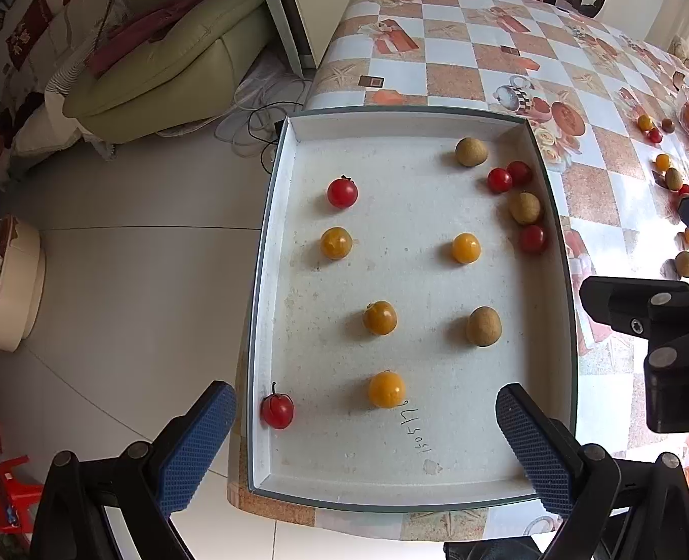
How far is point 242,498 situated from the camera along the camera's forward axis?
192 mm

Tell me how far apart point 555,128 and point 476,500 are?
13.28 inches

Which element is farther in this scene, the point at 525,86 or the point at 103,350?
the point at 103,350

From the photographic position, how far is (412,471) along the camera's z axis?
17.9 cm

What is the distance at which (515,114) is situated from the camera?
252mm

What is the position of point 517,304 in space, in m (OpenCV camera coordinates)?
(0.123, 0.017, 0.199)

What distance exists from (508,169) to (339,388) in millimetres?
216

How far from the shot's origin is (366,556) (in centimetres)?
61.0

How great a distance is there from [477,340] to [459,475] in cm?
9.6

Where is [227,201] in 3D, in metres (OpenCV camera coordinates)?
(-0.397, -0.265, 0.980)

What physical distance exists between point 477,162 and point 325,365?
19.6cm

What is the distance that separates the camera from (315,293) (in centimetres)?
22.5

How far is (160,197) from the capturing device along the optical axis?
106.6 cm

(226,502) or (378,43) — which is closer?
(378,43)

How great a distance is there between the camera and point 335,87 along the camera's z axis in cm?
29.0

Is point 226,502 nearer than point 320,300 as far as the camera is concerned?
No

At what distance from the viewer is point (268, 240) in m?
0.216

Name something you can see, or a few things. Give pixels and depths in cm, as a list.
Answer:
- green sofa (169,70): 71.9 cm
- white tray (412,123): 24.0 cm
